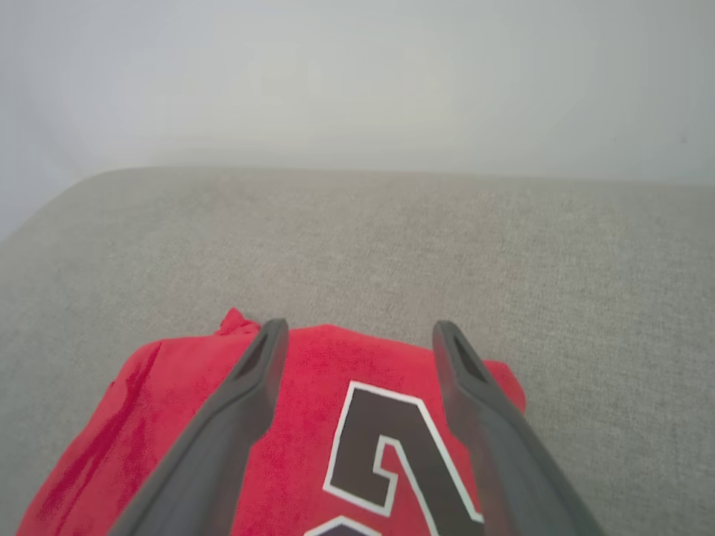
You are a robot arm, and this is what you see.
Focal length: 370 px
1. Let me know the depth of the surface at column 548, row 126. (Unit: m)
0.438
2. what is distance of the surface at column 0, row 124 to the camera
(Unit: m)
0.854
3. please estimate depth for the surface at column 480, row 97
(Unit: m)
0.447
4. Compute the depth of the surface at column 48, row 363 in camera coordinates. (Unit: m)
0.294
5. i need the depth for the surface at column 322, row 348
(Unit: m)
0.167
